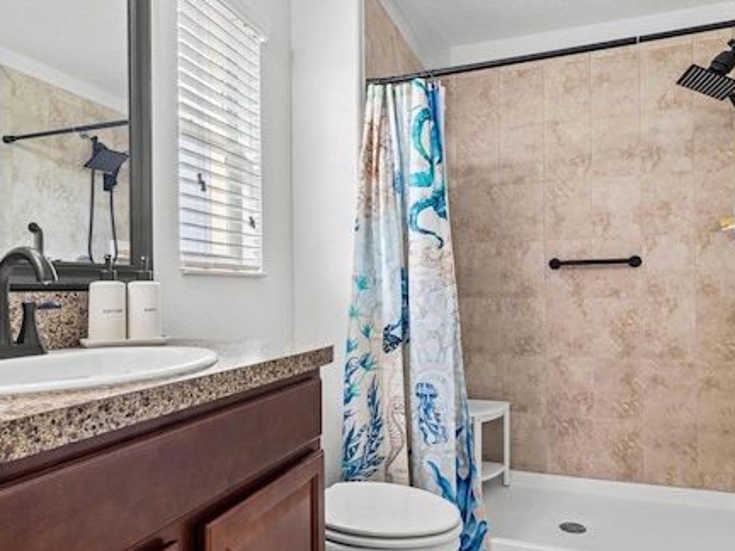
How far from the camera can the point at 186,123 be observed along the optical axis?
1.72m

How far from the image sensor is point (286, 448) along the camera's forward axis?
1060mm

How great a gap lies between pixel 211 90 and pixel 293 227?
0.65 m

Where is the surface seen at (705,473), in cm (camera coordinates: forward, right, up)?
(276, 161, -95)

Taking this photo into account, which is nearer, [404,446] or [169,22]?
[169,22]

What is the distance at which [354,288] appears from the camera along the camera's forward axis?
214 centimetres

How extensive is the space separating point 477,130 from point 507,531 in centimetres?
202

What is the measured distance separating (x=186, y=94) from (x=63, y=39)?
43cm

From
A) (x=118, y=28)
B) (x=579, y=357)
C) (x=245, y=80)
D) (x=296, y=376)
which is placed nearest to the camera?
(x=296, y=376)

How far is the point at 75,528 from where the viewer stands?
2.05 ft

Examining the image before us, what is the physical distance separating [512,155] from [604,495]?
180cm

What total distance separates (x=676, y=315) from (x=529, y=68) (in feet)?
4.82

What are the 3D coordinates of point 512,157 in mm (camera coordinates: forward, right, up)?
(3104, 782, 636)

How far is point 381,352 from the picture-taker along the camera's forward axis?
2149mm

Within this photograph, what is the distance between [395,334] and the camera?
214 centimetres

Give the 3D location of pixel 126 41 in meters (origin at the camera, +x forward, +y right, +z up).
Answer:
(1.49, -0.62, 0.61)

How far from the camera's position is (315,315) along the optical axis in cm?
228

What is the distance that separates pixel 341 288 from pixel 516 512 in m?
1.37

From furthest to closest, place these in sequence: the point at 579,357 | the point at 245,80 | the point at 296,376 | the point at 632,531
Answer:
the point at 579,357 > the point at 632,531 > the point at 245,80 > the point at 296,376

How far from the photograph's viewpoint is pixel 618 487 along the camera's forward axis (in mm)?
2888

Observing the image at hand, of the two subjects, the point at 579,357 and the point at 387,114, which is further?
the point at 579,357

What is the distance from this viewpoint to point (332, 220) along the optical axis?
88.8 inches

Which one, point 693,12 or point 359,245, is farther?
point 693,12
